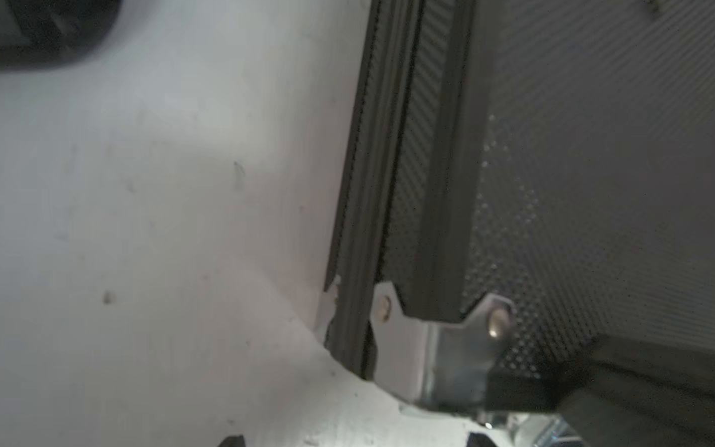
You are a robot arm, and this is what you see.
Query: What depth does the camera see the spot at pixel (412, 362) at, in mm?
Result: 75
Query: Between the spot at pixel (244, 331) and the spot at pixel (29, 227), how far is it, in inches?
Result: 2.7
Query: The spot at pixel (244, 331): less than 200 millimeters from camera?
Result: yes
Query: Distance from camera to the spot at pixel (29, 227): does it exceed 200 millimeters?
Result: no
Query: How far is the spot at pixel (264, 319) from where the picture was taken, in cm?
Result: 11.5
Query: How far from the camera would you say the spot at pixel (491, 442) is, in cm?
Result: 8.6
